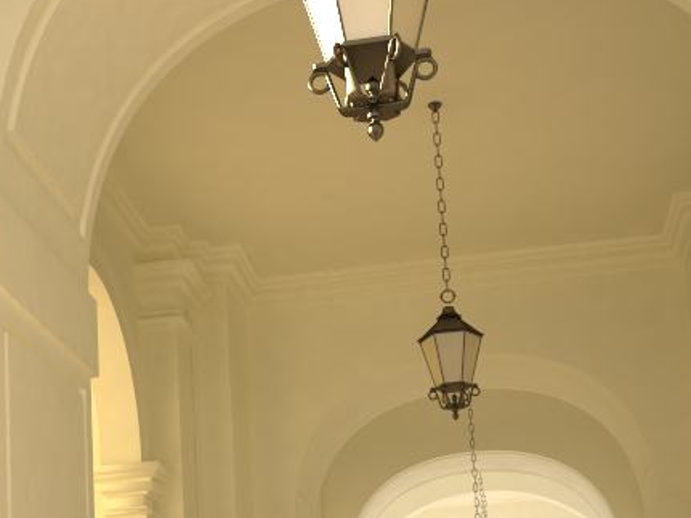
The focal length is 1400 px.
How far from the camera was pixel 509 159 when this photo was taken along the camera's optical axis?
12.7 m

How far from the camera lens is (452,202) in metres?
13.5

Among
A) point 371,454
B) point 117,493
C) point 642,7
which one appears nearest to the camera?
point 642,7

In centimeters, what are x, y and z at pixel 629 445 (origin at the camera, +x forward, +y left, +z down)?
(1502, -300, 196)

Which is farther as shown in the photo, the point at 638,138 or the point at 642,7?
the point at 638,138

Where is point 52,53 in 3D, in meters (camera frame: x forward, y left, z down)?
(6.87, 1.38, -0.94)

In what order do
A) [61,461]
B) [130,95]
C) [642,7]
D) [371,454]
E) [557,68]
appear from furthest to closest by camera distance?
[371,454] > [557,68] > [642,7] > [130,95] > [61,461]

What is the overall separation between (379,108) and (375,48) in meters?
0.17

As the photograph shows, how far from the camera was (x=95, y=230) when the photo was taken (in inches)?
467

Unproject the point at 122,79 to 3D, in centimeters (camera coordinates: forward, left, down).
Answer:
(762, 117, -91)

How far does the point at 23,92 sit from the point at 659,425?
9.04 m

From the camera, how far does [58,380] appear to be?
22.5 feet

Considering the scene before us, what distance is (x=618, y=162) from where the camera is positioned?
12.9 metres

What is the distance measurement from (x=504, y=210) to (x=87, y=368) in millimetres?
7090

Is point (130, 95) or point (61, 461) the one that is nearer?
point (61, 461)

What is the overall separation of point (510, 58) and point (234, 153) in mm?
2471

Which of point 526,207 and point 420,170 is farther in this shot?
point 526,207

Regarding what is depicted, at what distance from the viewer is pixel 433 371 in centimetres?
1084

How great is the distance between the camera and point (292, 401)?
48.0 ft

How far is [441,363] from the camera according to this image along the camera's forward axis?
10.7m

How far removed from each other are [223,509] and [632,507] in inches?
276

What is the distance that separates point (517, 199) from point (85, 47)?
697 centimetres

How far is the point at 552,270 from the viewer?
48.1 feet
